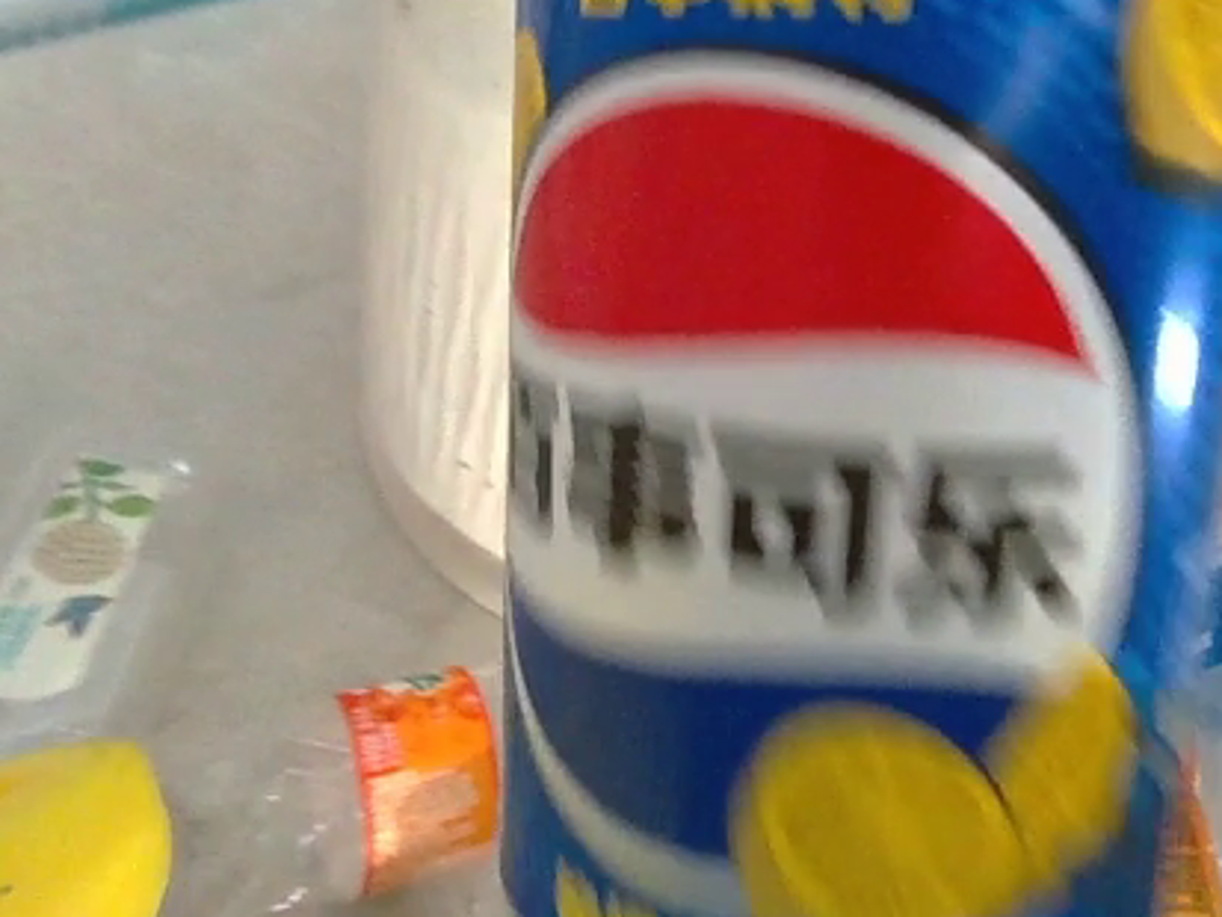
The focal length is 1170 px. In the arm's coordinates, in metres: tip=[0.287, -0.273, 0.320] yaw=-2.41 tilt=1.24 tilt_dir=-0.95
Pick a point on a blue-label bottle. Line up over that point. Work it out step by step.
Blue-label bottle: pixel (841, 451)
Going straight down, the gripper lands at: (744, 801)
Gap right in the picture ≈ -0.007 m (measured parallel to the ground, though from here the point appears right of the landing spot)
Gap up in the picture ≈ 0.003 m
Picture right, in the arm's axes = (cos(yaw), sin(yaw)) = (cos(-2.41), sin(-2.41)) = (-0.744, -0.668)
Picture up, in the arm's axes = (-sin(yaw), cos(yaw)) = (0.668, -0.744)
Move = gap right × picture right + gap up × picture up = -0.007 × (-0.744, -0.668) + 0.003 × (0.668, -0.744) = (0.007, 0.002) m
New position = tip + move = (0.287, -0.273) + (0.007, 0.002) = (0.294, -0.271) m
Distance to move = √(0.007² + 0.002²) = 0.007 m
Already lined up (within 0.02 m)? 0.007 < 0.02, so yes
